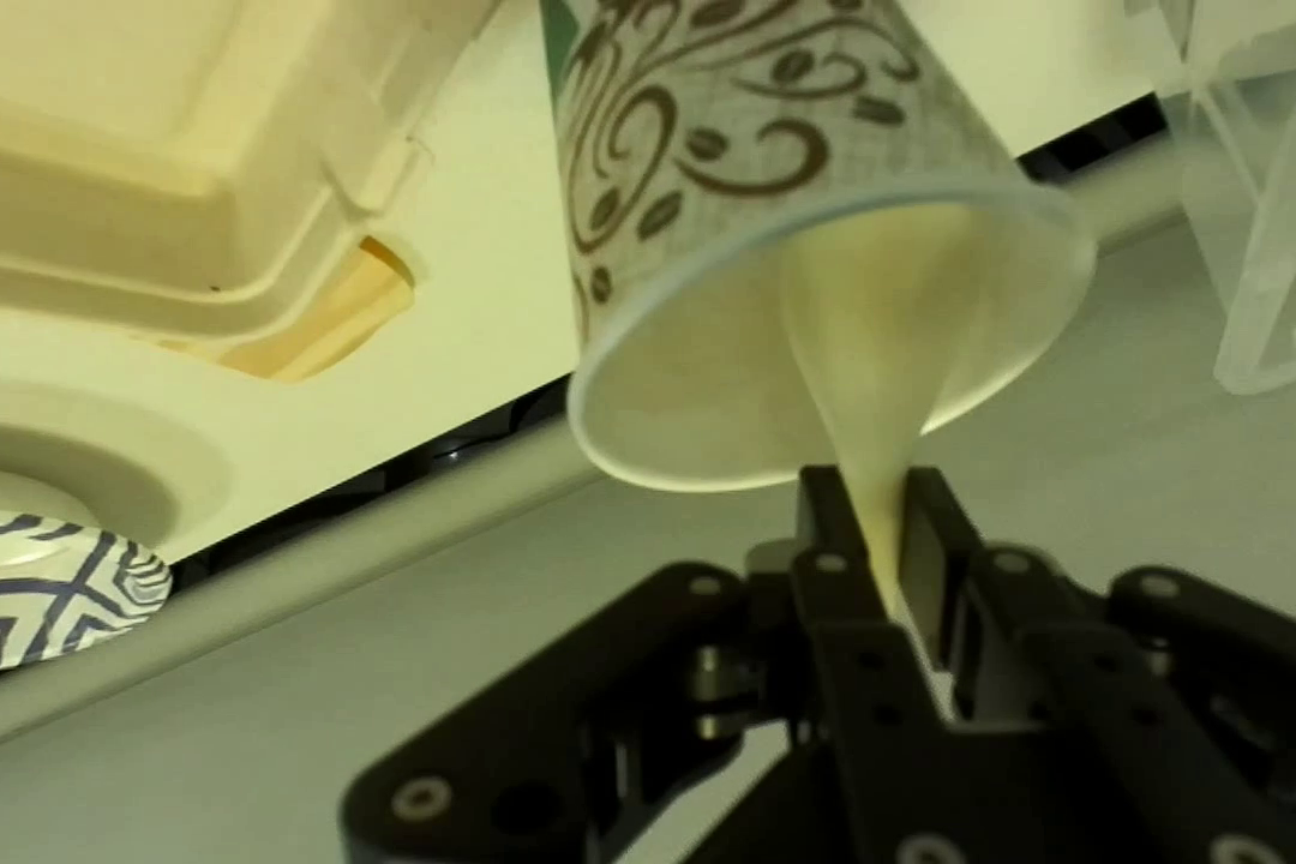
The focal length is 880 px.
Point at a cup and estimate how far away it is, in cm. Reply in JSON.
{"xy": [783, 154], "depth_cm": 12.2}
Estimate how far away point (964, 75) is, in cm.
26.6
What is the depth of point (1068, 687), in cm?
9.3
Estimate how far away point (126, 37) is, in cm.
18.8
